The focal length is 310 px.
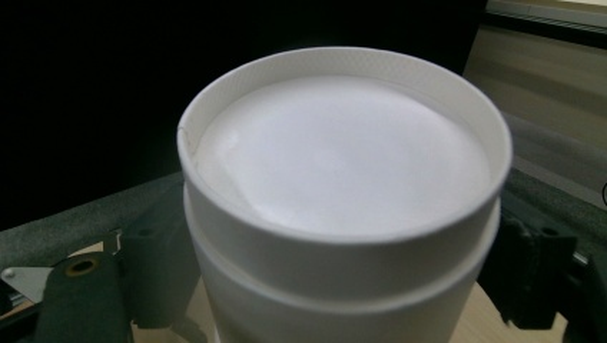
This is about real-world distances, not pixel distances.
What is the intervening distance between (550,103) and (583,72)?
161 millimetres

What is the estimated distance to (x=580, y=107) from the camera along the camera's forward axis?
1.239m

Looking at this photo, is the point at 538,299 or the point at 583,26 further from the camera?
the point at 583,26

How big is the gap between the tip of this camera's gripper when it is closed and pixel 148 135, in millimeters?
970

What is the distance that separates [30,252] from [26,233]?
13.2 cm

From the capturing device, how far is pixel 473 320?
14.31 inches

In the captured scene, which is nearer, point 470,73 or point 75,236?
point 75,236

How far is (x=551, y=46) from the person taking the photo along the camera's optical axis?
1.239m

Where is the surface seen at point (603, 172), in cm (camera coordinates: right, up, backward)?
(132.1, -0.5, -136.1)

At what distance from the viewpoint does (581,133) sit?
1.266 metres

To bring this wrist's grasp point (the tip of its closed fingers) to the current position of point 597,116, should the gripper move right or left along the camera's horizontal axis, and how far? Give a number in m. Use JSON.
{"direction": "right", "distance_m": 1.137}

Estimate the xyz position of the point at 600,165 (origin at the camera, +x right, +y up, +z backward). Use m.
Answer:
(1.326, 0.027, -1.379)

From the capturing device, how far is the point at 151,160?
3.282ft

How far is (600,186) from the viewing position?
134.4 centimetres

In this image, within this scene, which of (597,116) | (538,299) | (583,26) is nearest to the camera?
(538,299)

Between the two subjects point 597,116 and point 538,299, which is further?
point 597,116

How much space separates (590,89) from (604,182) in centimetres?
44.2

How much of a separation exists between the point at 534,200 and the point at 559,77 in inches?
21.04

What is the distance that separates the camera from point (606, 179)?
4.411 feet

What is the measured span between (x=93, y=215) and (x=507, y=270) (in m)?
1.726

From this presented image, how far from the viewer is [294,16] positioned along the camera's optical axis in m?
0.901

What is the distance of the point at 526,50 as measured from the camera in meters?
1.320

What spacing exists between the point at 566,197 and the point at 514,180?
0.207 m

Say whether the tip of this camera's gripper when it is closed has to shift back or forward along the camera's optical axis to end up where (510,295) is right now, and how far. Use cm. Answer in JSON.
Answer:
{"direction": "back", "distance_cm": 3.8}

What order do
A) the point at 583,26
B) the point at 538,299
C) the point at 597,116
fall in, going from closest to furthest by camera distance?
the point at 538,299 → the point at 583,26 → the point at 597,116

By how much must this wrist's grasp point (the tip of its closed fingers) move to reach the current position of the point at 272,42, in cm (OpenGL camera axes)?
(-9.9, 38.9, -80.8)

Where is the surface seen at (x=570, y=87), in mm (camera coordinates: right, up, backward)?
(1074, 335, -1240)
